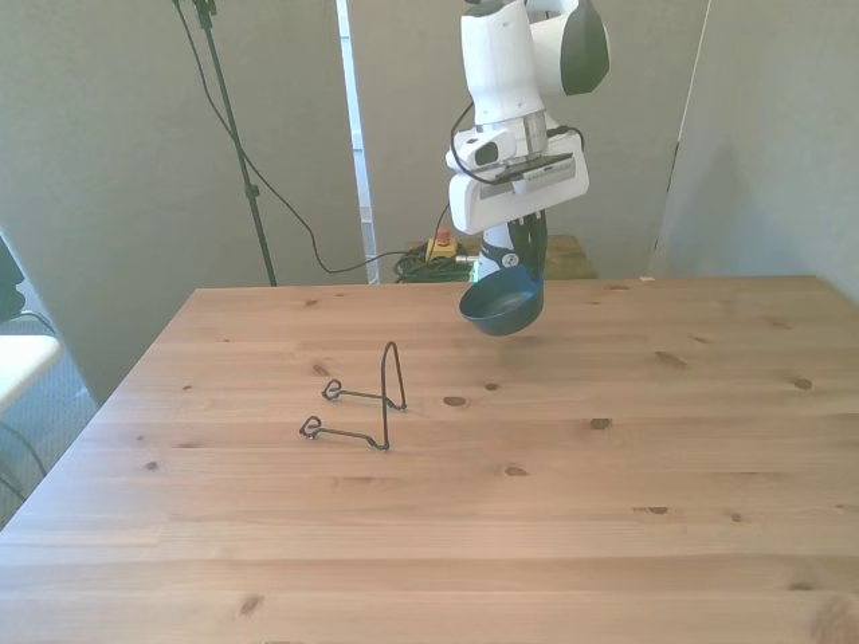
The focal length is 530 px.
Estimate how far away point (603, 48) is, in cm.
65.0
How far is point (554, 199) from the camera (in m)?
0.705
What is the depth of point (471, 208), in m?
0.659
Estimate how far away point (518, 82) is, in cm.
61.0
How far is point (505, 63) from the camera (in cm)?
59.9
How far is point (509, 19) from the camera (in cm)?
58.6
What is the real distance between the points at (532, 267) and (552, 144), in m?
0.165
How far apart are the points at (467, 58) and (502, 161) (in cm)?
12.5
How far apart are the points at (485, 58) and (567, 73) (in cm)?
12.5
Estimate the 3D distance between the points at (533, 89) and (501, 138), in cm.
6.9
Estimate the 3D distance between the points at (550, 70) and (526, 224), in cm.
19.3
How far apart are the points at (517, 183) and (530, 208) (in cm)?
3.9
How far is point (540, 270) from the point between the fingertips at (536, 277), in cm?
1.6
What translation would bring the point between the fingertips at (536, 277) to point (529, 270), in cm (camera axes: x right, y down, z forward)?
-1.2, -0.8, -1.2
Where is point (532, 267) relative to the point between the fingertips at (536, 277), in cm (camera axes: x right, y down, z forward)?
-1.0, -1.1, -2.1
